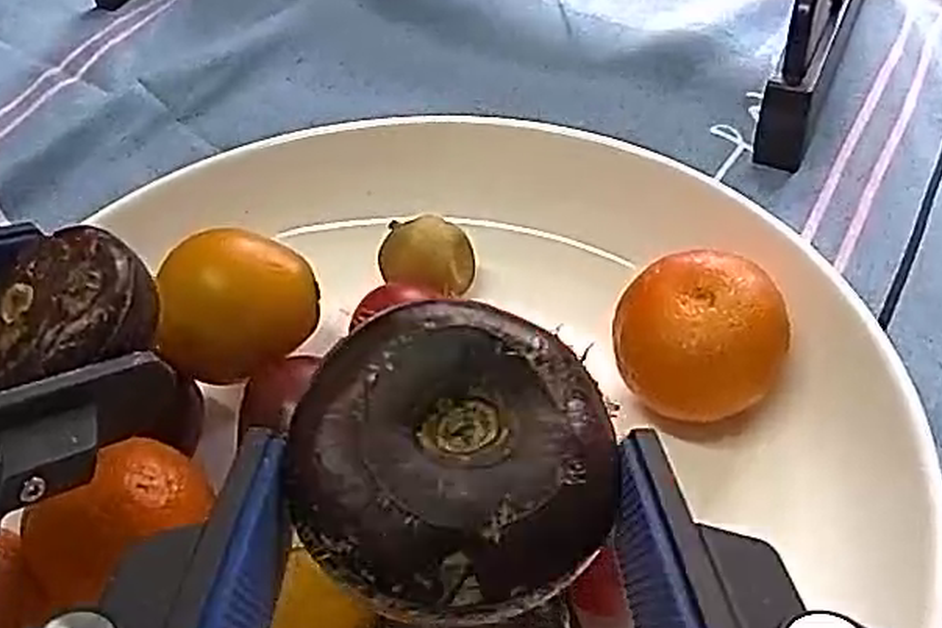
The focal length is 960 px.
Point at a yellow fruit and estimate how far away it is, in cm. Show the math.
Location: (235, 294)
Endpoints: (236, 382), (239, 230)
Size in pixels = √((239 − 236)² + (382 − 230)²) = 152 px
True size ≈ 3.6 cm
Distance from the camera = focal length × true size / size in pixels = 960 × 3.6 / 152 = 22.7 cm
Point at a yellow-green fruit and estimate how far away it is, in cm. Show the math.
Location: (427, 252)
Endpoints: (383, 241), (475, 264)
Size in pixels = √((475 − 383)² + (264 − 241)²) = 95 px
True size ≈ 2.6 cm
Distance from the camera = focal length × true size / size in pixels = 960 × 2.6 / 95 = 26.3 cm
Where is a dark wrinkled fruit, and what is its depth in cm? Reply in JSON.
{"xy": [71, 302], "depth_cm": 16.9}
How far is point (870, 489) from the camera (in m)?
0.192
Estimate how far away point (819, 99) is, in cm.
31.9
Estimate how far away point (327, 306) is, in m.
0.277
